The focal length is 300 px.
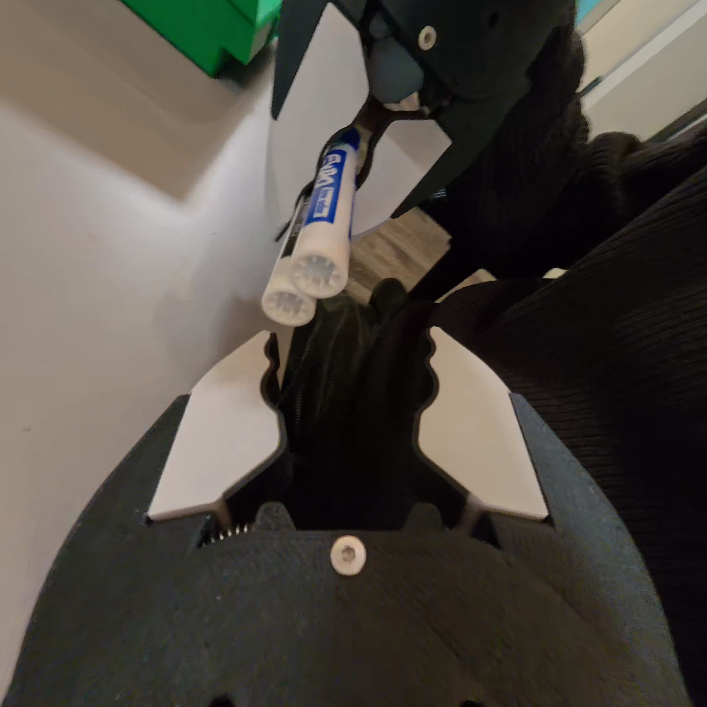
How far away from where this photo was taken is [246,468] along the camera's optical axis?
68 mm

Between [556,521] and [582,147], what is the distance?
31.6 cm

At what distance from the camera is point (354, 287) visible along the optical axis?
141.7cm

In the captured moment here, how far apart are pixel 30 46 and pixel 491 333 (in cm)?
32.9

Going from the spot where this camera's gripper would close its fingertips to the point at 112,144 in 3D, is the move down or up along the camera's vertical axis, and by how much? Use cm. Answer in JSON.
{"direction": "up", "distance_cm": 10.5}

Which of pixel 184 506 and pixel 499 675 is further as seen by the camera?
pixel 184 506

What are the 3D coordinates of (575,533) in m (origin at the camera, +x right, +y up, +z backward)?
(0.043, -0.034, -0.057)

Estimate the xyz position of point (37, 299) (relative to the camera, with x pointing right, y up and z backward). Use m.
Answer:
(-0.125, 0.022, -0.117)

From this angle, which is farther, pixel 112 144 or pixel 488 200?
pixel 488 200

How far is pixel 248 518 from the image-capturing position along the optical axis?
68 mm

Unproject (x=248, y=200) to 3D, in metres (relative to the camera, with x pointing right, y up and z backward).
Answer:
(-0.074, 0.108, -0.209)

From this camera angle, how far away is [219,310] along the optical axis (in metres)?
0.16

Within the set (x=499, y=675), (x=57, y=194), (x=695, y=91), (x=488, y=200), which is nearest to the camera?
(x=499, y=675)

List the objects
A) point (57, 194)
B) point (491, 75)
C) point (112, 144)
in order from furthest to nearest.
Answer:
1. point (112, 144)
2. point (57, 194)
3. point (491, 75)

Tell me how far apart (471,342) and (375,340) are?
89 millimetres

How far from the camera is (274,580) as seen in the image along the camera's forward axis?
47 millimetres

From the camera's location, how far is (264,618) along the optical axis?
0.04 metres

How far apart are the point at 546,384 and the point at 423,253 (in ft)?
6.48

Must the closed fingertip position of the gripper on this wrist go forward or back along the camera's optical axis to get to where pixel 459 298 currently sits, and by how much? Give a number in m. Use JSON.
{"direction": "forward", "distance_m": 0.128}

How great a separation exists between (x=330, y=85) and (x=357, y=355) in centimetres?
19.5

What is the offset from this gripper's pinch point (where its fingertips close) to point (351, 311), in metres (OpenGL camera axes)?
(-0.001, 0.034, -0.161)

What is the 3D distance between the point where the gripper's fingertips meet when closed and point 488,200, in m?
0.21

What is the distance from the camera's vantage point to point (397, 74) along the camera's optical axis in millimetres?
131

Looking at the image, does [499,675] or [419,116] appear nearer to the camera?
[499,675]

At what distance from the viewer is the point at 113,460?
0.11 metres

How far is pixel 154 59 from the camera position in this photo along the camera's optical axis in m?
0.20

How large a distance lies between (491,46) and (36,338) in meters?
0.20
